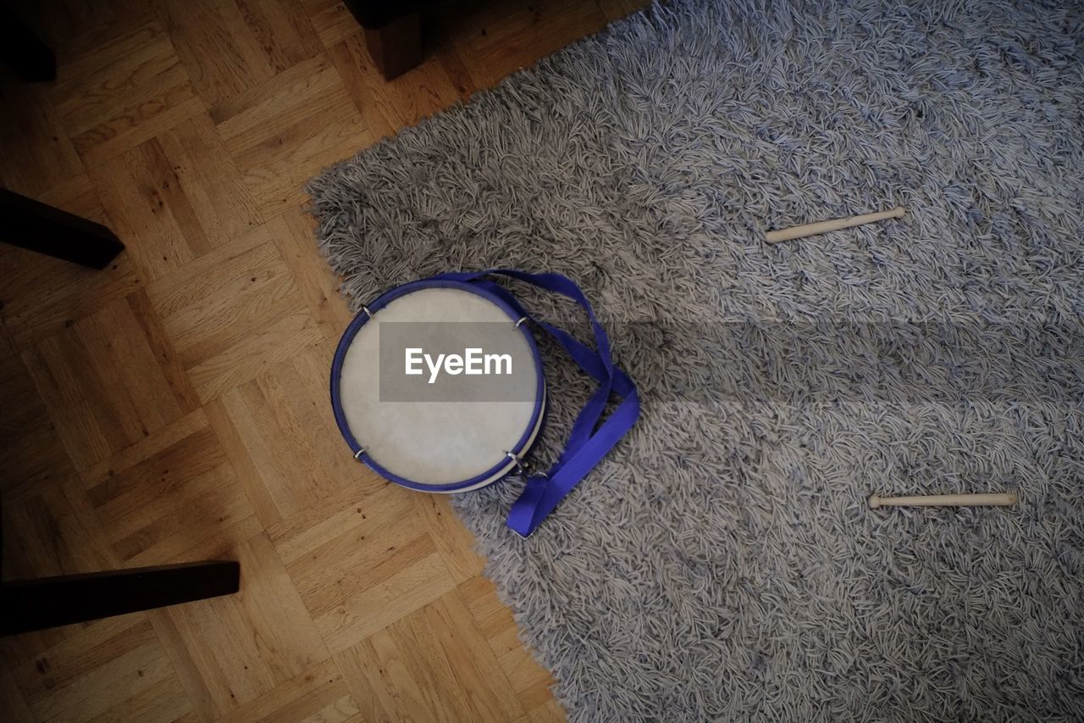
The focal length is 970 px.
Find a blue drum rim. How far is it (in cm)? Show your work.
Location: (366, 318)
Endpoints: (337, 347), (537, 422)
Size in pixels = sqrt((537 - 337)^2 + (422 - 347)^2) = 214 px
Real size ≈ 21.6 cm
Depth = focal length * real size / size in pixels = 970 * 21.6 / 214 = 97.9 cm
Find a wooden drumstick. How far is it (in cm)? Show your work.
Location: (947, 501)
Endpoints: (870, 502), (1016, 498)
Size in pixels = sqrt((1016 - 870)^2 + (502 - 498)^2) = 146 px
Real size ≈ 16.3 cm
Depth = focal length * real size / size in pixels = 970 * 16.3 / 146 = 108.3 cm
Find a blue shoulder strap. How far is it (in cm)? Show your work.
Location: (591, 414)
Endpoints: (556, 275), (576, 483)
Size in pixels = sqrt((576 - 556)^2 + (483 - 275)^2) = 209 px
Real size ≈ 23.1 cm
Depth = focal length * real size / size in pixels = 970 * 23.1 / 209 = 107.2 cm
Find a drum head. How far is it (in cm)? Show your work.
Location: (440, 406)
Endpoints: (362, 313), (514, 464)
Size in pixels = sqrt((514 - 362)^2 + (464 - 313)^2) = 214 px
Real size ≈ 21.6 cm
Depth = focal length * real size / size in pixels = 970 * 21.6 / 214 = 97.9 cm
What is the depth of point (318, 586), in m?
1.10
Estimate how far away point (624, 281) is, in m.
1.12
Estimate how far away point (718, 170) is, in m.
1.15
